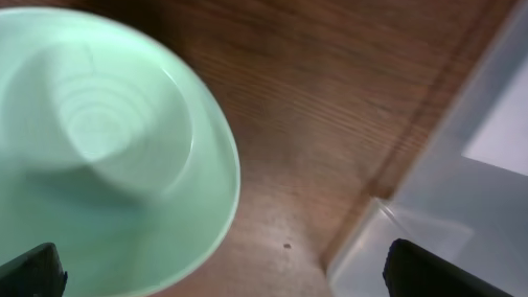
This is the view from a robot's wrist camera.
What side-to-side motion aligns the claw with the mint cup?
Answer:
left by 7.8 centimeters
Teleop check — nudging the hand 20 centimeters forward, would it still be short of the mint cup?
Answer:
no
